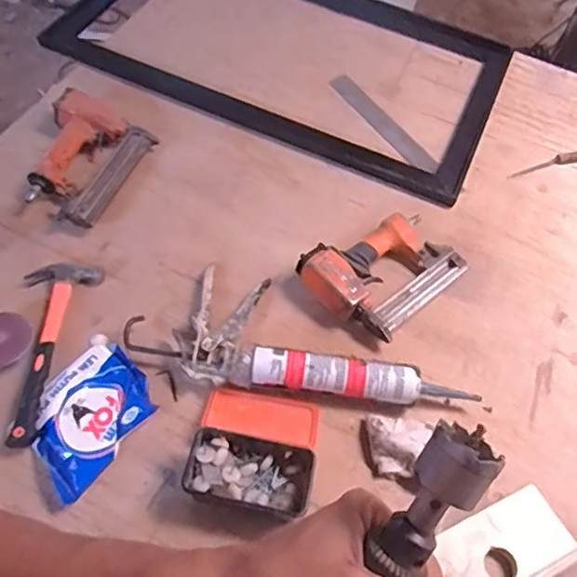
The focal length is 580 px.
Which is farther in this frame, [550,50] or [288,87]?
[550,50]

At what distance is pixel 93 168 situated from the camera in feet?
3.070

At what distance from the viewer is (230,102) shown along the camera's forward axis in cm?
106.1

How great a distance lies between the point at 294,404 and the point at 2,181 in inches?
22.45

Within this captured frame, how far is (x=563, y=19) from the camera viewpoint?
2.140 meters

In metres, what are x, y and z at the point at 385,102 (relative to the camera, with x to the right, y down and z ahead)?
(0.183, -0.350, 1.094)

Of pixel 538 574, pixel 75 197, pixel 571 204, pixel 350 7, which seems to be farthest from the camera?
pixel 350 7

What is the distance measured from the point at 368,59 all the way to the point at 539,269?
21.13 inches

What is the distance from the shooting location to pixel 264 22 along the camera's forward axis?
3.869 ft

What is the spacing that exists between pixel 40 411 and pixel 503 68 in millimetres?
1022

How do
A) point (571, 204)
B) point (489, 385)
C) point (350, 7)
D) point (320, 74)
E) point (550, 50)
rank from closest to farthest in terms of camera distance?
1. point (489, 385)
2. point (571, 204)
3. point (320, 74)
4. point (350, 7)
5. point (550, 50)

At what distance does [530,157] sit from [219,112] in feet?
1.859

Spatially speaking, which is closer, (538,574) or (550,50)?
(538,574)

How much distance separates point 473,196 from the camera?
98.4 centimetres

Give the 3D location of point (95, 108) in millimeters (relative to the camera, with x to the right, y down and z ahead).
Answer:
(-320, -298, 960)

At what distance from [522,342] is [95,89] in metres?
0.799

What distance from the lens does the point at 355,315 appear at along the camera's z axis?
2.688 ft

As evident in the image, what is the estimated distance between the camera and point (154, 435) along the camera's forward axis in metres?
0.732

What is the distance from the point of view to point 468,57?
1162mm

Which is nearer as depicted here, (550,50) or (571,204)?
(571,204)

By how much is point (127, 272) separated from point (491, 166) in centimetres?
64.4

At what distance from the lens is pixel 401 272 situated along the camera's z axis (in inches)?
36.29

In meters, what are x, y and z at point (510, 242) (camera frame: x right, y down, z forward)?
(0.362, -0.075, 0.947)
